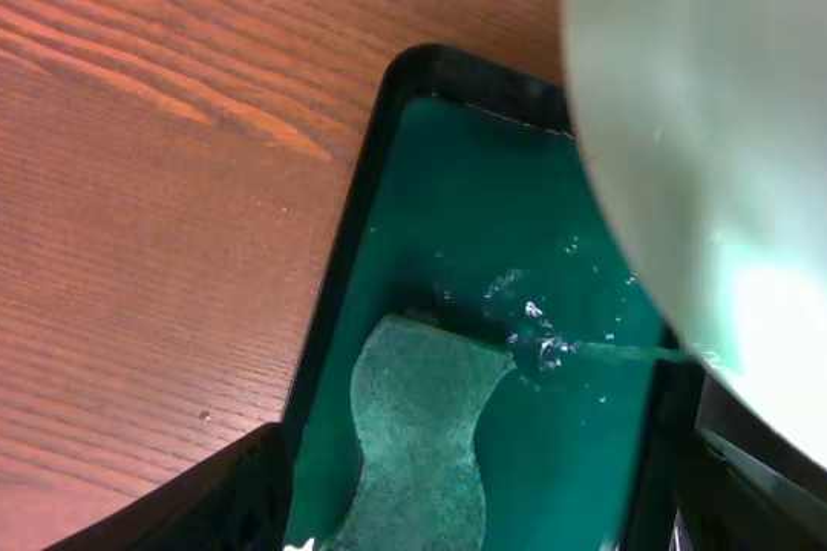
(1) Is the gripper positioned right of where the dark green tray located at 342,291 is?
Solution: Yes.
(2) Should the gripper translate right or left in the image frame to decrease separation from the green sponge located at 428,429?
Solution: Left.
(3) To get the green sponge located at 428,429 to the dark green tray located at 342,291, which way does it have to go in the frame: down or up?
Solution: Up.
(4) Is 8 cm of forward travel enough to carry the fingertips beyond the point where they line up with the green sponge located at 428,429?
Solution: No.
